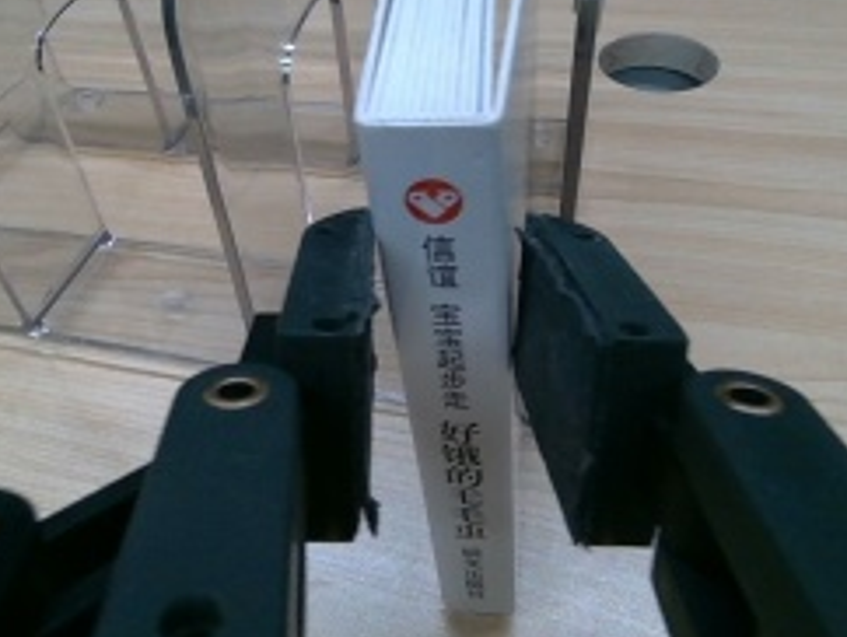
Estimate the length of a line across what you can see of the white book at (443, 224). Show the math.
Actual span ~ 1.6 cm
Opposite edges: (372, 224), (516, 224)
Span in pixels = 516 - 372 = 144 px
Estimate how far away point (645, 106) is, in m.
0.305
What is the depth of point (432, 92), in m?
0.080
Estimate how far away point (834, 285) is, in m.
0.230
